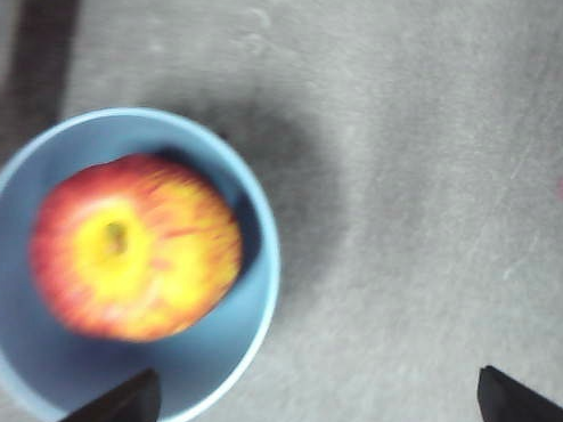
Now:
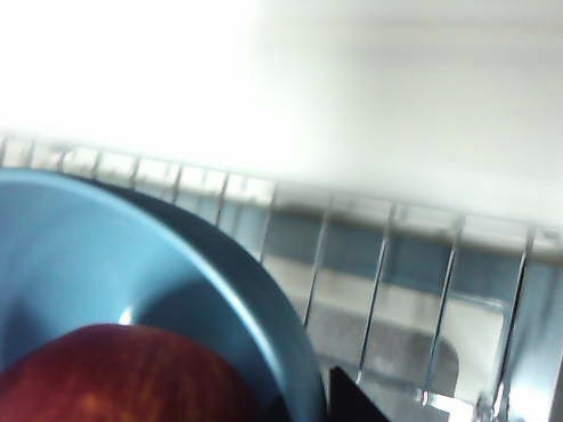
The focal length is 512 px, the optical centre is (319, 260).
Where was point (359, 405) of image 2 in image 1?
on the gripper
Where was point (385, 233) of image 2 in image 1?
out of view
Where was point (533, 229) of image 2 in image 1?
out of view
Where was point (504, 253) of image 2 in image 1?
out of view
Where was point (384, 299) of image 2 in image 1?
out of view
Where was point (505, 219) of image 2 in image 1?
out of view
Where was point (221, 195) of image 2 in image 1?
out of view
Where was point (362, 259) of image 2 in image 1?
out of view
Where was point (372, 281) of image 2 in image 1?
out of view
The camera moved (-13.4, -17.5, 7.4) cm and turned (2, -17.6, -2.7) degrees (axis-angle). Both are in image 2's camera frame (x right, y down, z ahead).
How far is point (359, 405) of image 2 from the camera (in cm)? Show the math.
In image 1: it moves with the camera, so can't triangulate
Estimated depth ~ 10.0 cm
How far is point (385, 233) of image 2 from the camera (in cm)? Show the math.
In image 1: out of view, so can't triangulate
Estimated depth ~ 24.4 cm
